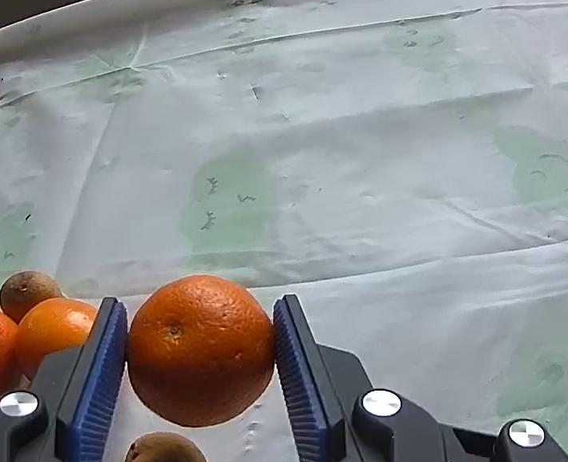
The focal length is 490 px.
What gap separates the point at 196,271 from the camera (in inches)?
7.91

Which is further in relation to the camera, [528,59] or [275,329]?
[528,59]

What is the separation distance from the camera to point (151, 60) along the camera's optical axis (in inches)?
12.78

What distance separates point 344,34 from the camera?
0.30 meters

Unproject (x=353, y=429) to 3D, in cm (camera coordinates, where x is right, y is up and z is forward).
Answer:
(1.3, -3.4, 8.0)

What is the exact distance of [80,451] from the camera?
0.232 feet

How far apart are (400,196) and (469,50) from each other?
0.13m

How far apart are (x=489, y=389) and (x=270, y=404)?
7.3 cm

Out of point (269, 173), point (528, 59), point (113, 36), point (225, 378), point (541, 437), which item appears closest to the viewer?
point (541, 437)

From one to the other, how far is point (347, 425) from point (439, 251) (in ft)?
0.39

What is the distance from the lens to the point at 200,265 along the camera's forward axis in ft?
0.66

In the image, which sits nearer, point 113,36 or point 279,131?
point 279,131

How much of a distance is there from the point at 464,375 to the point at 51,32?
415 mm

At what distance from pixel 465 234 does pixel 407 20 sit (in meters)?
0.18

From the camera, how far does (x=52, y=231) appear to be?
0.23 meters

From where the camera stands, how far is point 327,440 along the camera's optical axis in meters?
0.08

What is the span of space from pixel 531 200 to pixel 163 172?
177 millimetres

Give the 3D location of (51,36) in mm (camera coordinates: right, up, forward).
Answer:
(-204, 173, 379)

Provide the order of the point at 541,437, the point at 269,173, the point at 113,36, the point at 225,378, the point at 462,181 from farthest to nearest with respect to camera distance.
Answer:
the point at 113,36 → the point at 269,173 → the point at 462,181 → the point at 225,378 → the point at 541,437

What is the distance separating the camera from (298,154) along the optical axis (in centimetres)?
23.6

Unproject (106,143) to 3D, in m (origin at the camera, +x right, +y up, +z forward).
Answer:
(-0.102, 0.051, 0.270)

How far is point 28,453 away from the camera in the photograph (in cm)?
6.5
